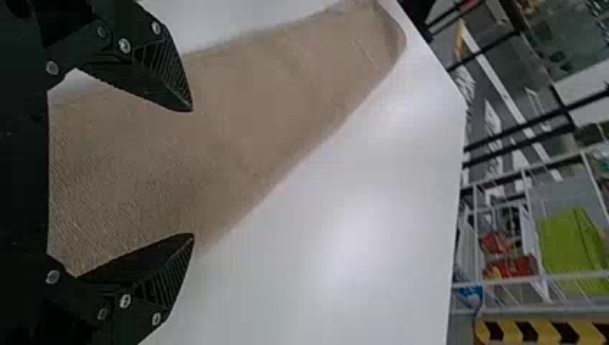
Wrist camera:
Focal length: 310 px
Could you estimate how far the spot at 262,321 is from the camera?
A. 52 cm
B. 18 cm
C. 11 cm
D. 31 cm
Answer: D.
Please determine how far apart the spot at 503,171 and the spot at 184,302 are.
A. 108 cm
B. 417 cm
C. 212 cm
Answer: B.
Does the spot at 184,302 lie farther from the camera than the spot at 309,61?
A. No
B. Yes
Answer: A.
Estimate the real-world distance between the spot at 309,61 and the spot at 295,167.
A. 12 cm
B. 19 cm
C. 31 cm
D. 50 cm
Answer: B.
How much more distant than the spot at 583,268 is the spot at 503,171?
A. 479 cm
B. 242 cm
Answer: B.
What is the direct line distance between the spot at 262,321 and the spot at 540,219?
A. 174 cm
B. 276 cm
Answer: A.
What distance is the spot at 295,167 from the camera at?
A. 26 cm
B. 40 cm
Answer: B.
